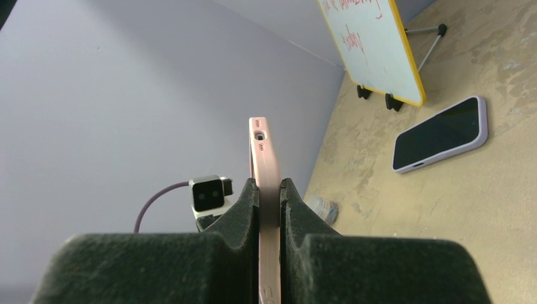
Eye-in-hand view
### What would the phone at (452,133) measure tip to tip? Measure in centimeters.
About 15.0 cm

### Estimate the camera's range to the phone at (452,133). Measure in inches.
About 14.3 in

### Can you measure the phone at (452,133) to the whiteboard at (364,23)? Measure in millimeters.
About 239 mm

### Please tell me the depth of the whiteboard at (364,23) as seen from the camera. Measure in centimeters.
About 46.9 cm

